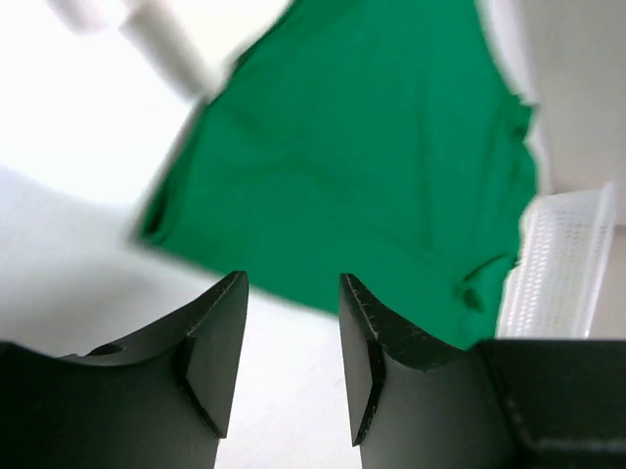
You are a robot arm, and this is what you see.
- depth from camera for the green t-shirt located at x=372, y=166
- 30 cm.
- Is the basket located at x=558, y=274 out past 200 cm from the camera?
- no
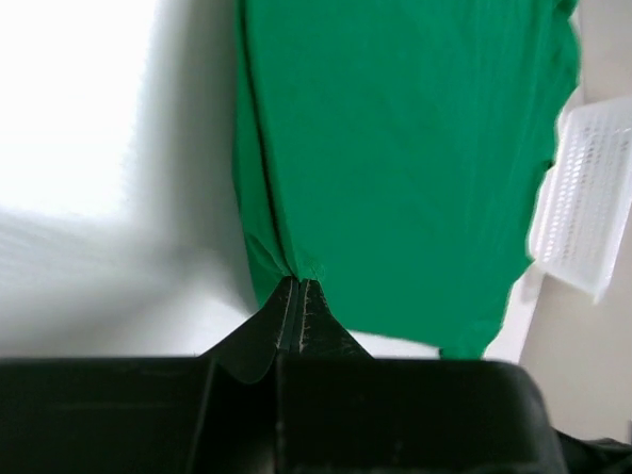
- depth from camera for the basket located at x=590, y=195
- 66 cm.
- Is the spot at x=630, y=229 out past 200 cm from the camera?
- no
